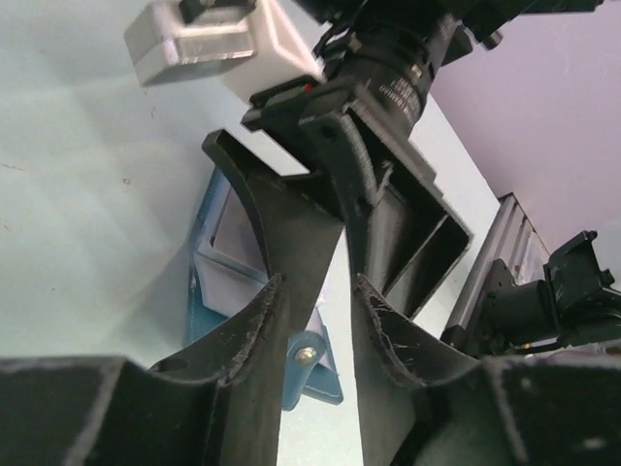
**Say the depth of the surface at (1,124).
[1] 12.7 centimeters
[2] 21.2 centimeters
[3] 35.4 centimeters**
2

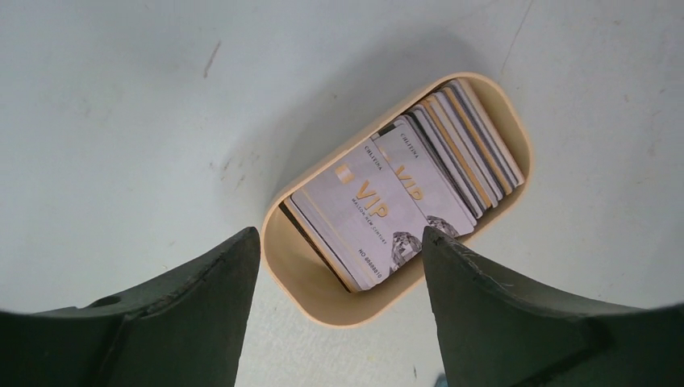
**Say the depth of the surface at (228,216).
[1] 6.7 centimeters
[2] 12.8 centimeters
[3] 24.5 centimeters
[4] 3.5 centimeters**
3

